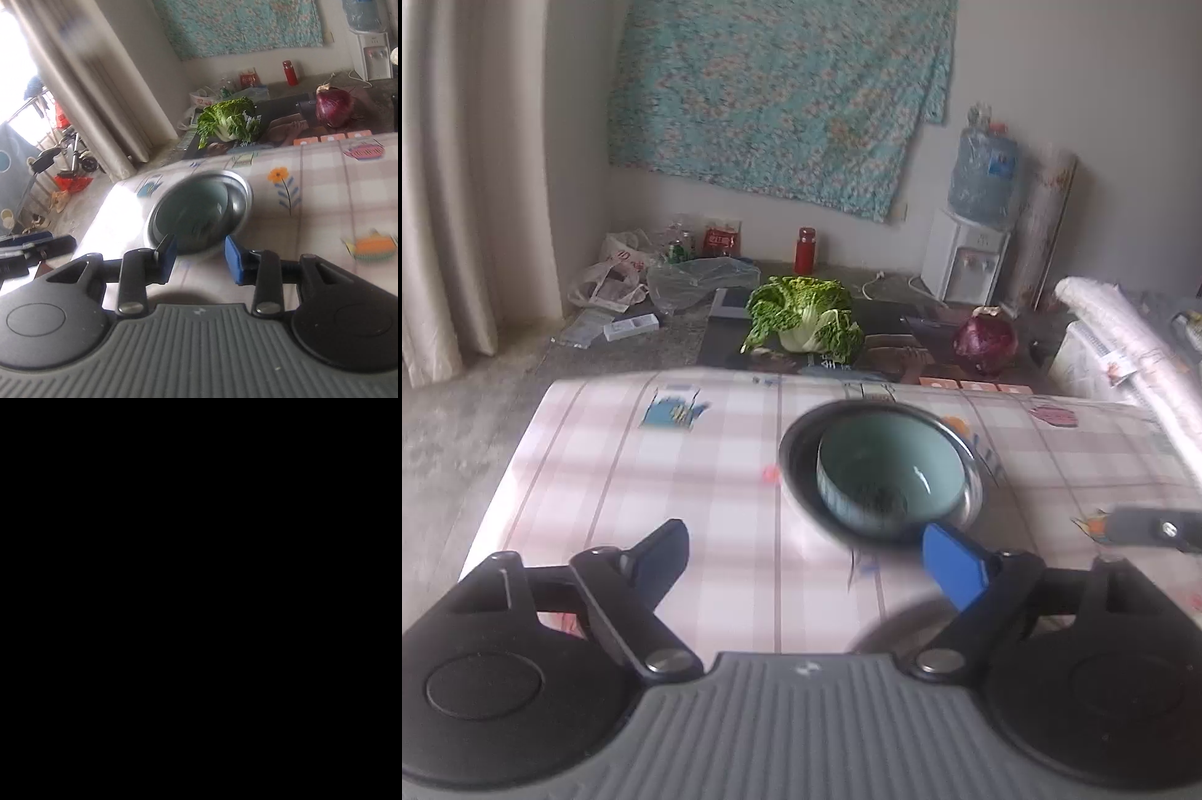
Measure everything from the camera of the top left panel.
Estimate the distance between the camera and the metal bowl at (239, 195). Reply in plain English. Somewhere near 0.309 m.
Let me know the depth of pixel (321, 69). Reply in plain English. About 1.473 m.
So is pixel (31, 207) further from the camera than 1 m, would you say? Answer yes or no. Yes
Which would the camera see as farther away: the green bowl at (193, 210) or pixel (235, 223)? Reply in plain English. That's the green bowl at (193, 210).
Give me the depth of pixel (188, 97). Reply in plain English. It's 1.873 m away.
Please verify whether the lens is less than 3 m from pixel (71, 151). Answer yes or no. Yes
